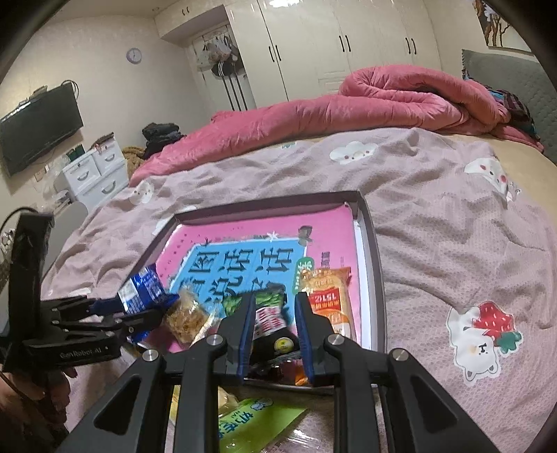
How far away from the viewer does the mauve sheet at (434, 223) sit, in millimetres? Roughly 187 mm from the viewpoint.
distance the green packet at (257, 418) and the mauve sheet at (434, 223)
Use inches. 9.7 in or so.
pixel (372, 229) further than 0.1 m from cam yes
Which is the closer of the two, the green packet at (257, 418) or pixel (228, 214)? Should be the green packet at (257, 418).
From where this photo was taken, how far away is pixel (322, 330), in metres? Roughly 0.084 m.
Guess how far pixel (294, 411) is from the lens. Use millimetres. 116 mm.
